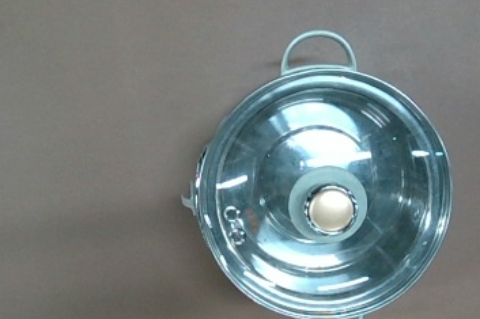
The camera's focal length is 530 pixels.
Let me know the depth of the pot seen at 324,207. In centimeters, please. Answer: about 44 centimeters
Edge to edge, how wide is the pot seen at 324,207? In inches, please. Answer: about 9 inches
